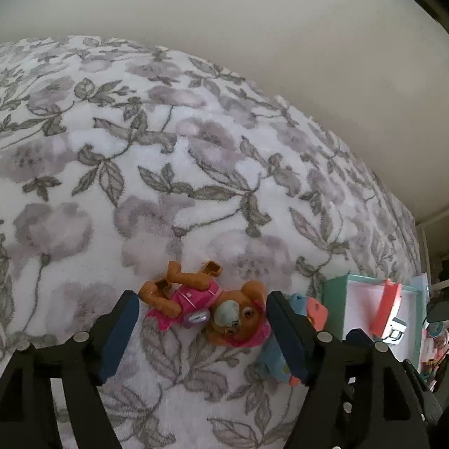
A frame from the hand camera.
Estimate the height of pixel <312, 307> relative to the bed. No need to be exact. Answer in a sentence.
It's 0.02 m up.

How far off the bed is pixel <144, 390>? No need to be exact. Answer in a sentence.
It's 0.00 m up.

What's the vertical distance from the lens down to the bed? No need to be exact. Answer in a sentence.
It's 0.14 m up.

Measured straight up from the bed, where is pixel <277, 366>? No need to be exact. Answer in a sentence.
Its height is 0.02 m.

